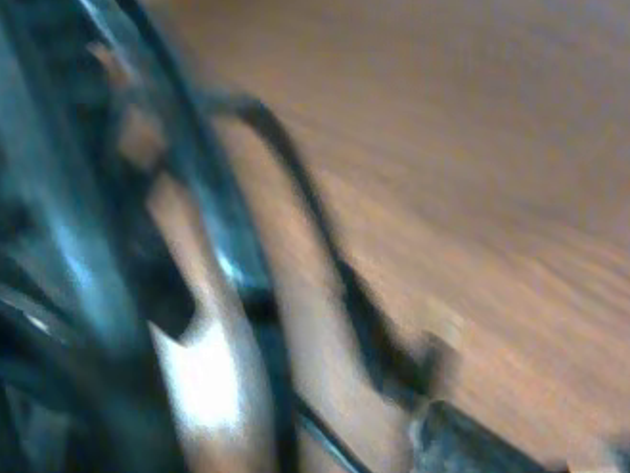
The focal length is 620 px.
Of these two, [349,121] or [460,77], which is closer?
[460,77]

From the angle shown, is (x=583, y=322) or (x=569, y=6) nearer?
(x=583, y=322)

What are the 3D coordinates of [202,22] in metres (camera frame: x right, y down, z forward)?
(-0.165, -0.314, 0.883)

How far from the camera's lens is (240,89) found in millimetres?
764

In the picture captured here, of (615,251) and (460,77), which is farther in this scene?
(460,77)

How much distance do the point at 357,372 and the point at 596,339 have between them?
169mm

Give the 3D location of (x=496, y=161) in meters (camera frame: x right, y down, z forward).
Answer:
(0.147, -0.063, 0.549)

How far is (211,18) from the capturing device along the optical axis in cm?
87.3

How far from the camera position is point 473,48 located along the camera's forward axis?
2.021ft

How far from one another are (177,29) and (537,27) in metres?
0.528

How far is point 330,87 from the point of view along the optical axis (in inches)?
27.02

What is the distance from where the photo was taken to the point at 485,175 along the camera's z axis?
548 mm

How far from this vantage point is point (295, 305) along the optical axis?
57.9 centimetres

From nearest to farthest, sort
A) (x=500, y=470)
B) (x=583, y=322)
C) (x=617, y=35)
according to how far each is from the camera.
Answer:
(x=500, y=470), (x=583, y=322), (x=617, y=35)

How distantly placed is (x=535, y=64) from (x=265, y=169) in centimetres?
27.4

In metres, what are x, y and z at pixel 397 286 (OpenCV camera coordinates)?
(0.065, 0.040, 0.539)

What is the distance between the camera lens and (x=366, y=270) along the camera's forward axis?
560 mm

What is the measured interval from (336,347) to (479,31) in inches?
13.02

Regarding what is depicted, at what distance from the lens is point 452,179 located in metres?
0.561

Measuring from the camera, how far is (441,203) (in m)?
0.555

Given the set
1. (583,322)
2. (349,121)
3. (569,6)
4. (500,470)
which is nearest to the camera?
(500,470)

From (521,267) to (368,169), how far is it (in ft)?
0.566

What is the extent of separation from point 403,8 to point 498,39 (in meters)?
0.127
